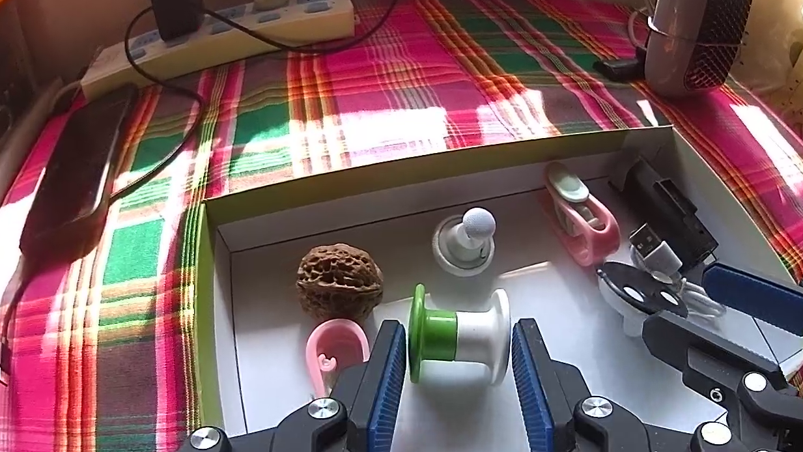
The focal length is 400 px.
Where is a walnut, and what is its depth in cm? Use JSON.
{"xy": [339, 281], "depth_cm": 13.3}
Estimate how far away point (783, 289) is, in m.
0.113
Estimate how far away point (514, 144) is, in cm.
17.4
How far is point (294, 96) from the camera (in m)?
0.240
